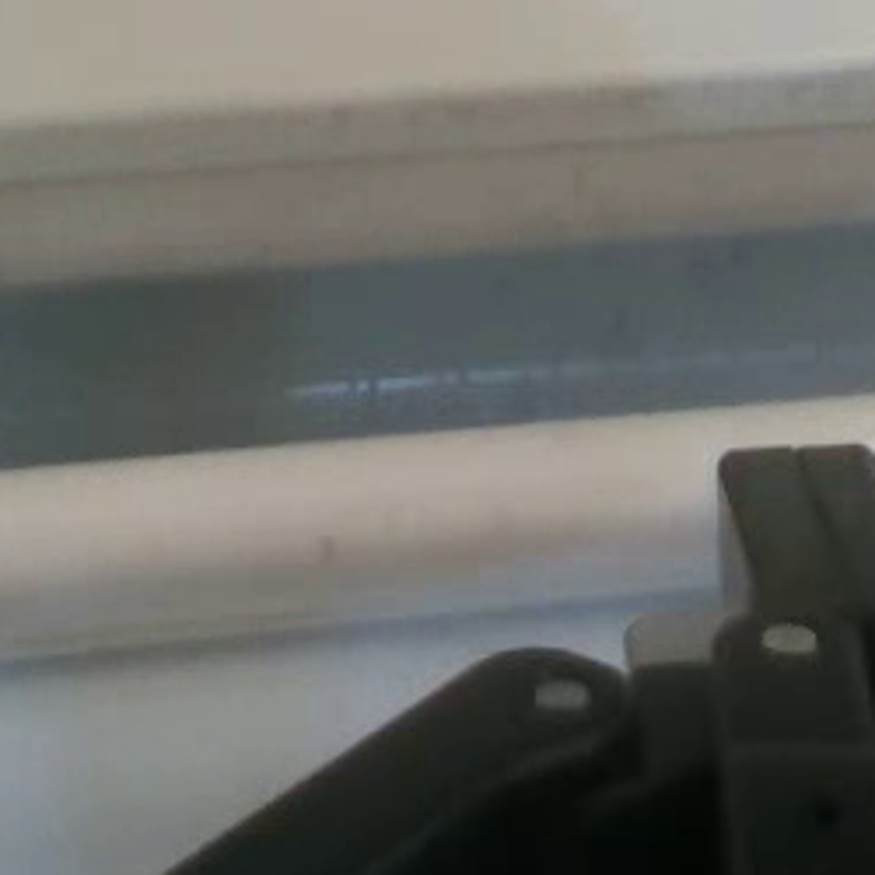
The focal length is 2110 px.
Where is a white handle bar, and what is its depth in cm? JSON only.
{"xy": [8, 554], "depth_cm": 25.4}
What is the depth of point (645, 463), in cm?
26.5
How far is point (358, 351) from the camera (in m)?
0.556
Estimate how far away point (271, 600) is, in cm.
26.2
